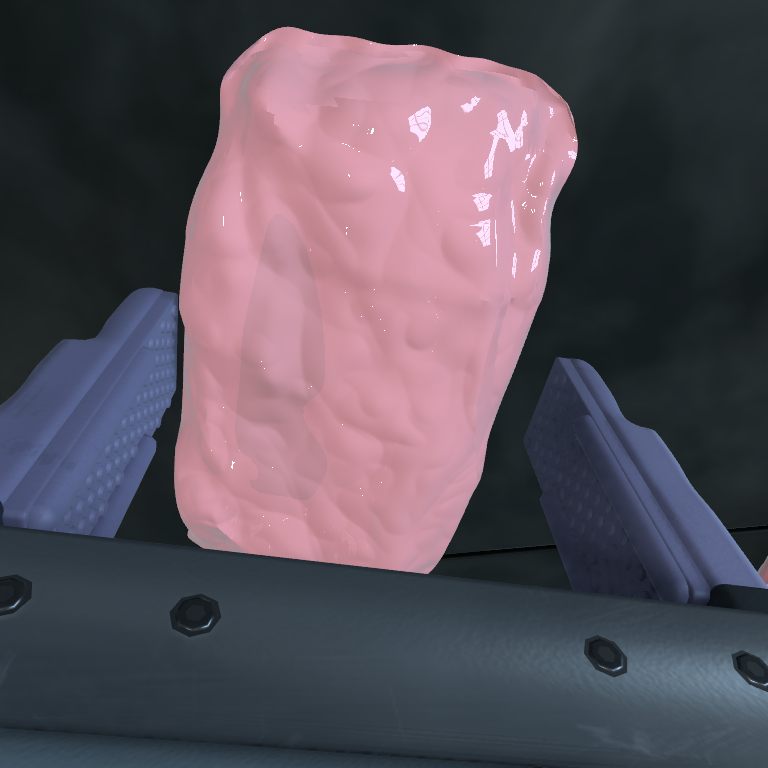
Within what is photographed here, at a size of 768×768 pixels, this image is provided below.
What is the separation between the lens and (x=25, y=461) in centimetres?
8.3

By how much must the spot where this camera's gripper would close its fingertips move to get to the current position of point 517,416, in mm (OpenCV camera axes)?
(50, 14, 46)

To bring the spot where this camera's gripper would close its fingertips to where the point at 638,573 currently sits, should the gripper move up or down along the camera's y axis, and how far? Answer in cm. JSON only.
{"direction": "down", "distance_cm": 3.6}

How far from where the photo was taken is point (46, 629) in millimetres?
54

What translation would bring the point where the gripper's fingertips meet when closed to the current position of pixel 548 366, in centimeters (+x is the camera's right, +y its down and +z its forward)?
(5.8, -0.3, 3.6)

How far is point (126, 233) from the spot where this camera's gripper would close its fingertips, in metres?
0.08

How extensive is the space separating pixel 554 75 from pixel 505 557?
17.0 centimetres

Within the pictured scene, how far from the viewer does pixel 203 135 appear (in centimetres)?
15.1

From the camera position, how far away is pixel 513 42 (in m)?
0.14

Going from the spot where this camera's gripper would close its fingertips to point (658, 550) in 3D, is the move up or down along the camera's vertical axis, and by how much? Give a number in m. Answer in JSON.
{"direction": "down", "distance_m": 0.030}

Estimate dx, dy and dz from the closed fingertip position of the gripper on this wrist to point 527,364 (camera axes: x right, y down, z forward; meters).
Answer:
(0.051, -0.003, 0.035)

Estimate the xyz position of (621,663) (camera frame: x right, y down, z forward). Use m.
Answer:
(0.025, 0.030, 0.063)

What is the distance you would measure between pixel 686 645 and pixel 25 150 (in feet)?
0.58

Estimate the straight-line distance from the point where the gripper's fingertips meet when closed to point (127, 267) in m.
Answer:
0.08

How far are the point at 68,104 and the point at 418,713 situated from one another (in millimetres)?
159

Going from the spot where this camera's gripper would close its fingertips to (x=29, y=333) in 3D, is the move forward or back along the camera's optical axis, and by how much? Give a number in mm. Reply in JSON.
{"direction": "forward", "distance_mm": 25}

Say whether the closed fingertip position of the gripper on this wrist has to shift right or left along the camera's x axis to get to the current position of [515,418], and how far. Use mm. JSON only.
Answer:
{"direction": "right", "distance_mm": 50}

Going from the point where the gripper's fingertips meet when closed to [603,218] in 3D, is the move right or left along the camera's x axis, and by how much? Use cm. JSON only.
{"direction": "right", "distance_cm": 6.7}

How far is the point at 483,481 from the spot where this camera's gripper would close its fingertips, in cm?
8.2

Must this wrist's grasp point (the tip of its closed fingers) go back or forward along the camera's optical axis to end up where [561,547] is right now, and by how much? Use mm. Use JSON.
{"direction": "back", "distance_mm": 26}
